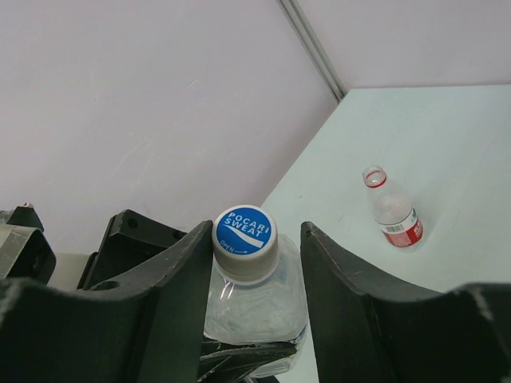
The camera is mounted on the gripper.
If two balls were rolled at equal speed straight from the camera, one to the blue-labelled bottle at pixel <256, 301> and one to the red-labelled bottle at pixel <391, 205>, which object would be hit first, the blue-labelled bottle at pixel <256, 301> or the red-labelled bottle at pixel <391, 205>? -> the blue-labelled bottle
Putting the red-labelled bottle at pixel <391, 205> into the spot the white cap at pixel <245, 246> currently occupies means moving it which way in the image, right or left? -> left
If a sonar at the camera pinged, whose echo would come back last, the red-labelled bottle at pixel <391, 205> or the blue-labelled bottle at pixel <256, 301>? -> the red-labelled bottle
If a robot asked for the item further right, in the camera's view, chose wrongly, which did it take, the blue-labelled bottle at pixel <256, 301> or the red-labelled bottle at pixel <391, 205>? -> the blue-labelled bottle
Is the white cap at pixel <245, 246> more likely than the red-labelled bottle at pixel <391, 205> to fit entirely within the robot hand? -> yes
